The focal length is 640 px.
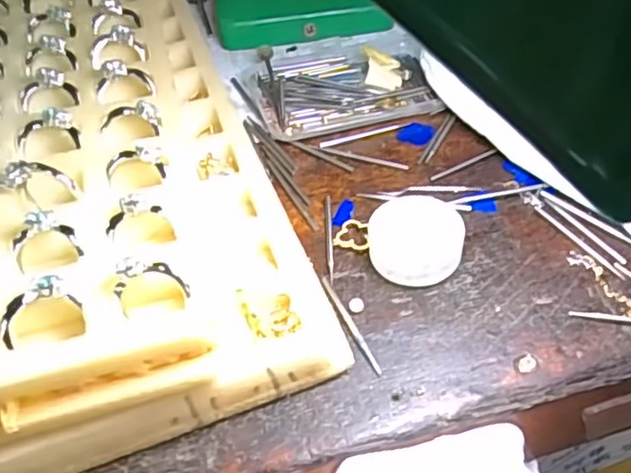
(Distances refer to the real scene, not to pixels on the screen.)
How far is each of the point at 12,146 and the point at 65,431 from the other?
10.0 centimetres

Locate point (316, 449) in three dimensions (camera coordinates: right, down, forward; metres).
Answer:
(0.001, 0.059, 0.180)

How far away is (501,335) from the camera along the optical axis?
0.650ft

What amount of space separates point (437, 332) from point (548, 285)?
0.043 metres

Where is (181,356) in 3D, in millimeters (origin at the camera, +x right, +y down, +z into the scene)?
(-34, 31, 175)

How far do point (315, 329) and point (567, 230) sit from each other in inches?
3.93

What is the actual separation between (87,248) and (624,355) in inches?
6.37

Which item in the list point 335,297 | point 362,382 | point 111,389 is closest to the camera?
point 111,389

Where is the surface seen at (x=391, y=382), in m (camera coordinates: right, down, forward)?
(0.023, 0.044, 0.192)

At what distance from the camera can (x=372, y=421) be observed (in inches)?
7.25

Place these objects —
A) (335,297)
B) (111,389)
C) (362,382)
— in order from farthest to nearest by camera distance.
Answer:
(335,297), (362,382), (111,389)

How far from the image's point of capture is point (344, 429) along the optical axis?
18.3 cm

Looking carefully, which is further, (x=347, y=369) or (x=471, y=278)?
(x=471, y=278)

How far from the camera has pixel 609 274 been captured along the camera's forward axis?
0.690ft

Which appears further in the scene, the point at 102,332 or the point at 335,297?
the point at 335,297

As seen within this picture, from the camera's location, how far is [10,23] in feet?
0.916

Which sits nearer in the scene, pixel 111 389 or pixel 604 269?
pixel 111 389

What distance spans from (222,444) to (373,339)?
5.4 cm

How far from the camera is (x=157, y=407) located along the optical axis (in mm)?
178

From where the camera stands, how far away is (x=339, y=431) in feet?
0.599

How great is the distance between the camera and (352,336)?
0.665 ft

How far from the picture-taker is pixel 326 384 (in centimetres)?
19.3

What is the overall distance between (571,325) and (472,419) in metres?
0.047
